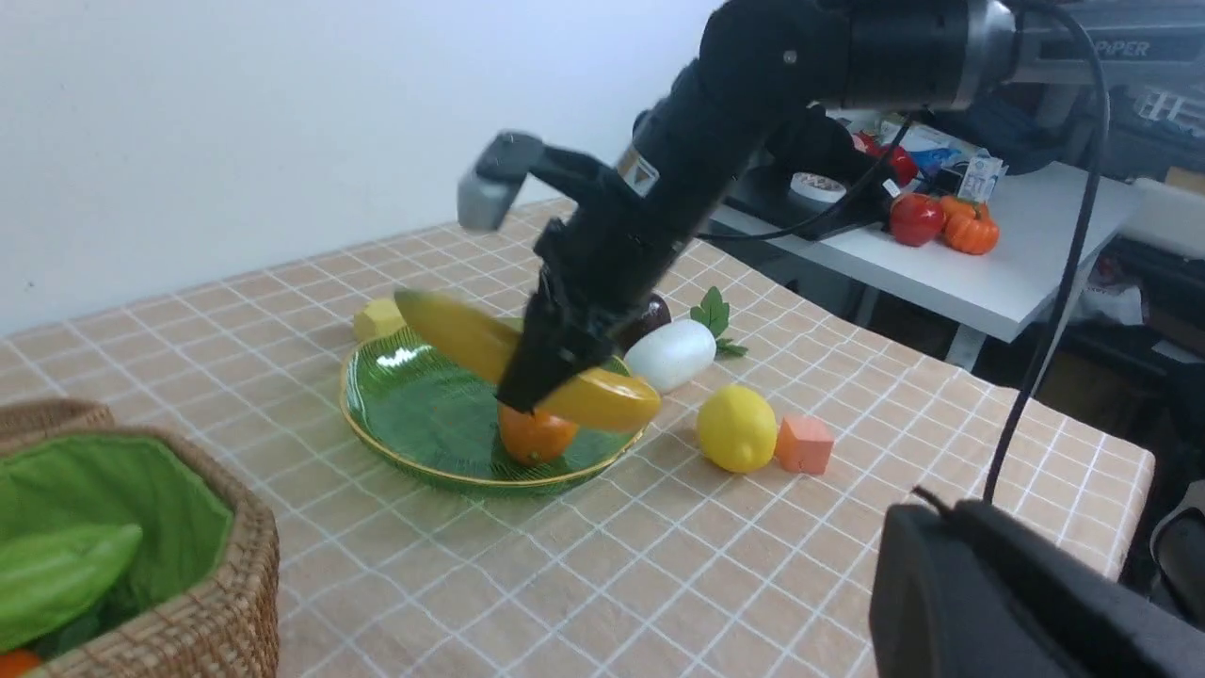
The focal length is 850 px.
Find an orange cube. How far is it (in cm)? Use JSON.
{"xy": [806, 443], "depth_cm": 71.8}
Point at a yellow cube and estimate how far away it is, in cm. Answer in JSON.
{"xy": [379, 318], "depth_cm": 75.6}
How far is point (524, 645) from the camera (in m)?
0.514
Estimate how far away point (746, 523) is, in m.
0.656
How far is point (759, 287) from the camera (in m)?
1.087
